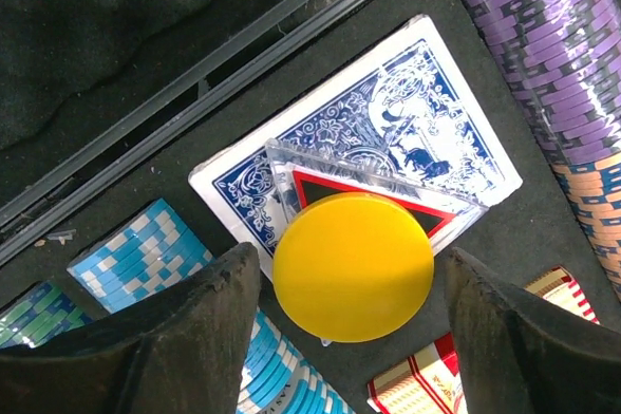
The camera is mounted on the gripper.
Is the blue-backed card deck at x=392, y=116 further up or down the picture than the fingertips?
Up
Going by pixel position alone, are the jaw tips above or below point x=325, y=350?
Above
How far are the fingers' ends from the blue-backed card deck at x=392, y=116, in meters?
0.05 meters
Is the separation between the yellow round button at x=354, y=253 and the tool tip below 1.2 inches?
Yep
